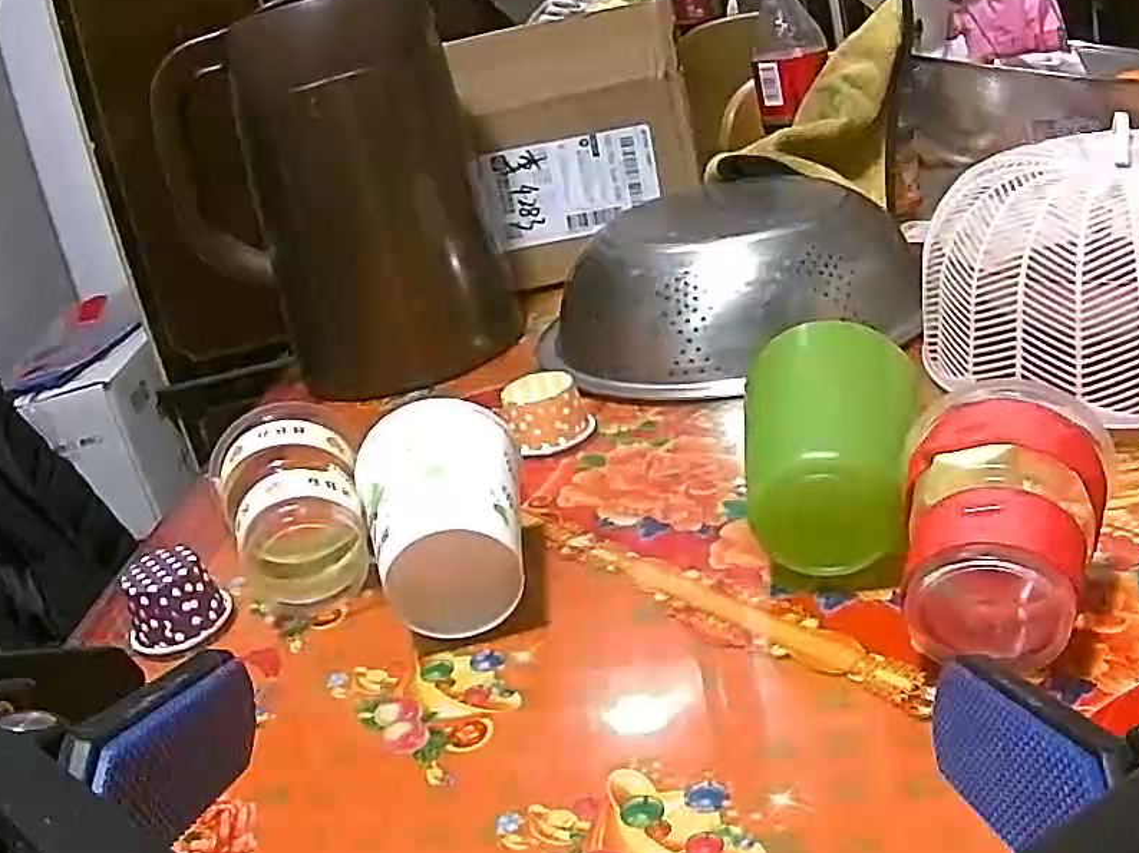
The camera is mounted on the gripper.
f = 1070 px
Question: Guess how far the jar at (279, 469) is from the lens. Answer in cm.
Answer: 42.9 cm

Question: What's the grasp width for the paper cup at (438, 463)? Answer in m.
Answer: 0.055 m

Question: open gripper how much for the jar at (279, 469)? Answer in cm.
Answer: 5.5 cm

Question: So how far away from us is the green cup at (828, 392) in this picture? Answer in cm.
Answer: 37.8 cm

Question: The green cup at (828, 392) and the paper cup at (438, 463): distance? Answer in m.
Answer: 0.146 m

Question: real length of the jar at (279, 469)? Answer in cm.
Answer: 8.9 cm

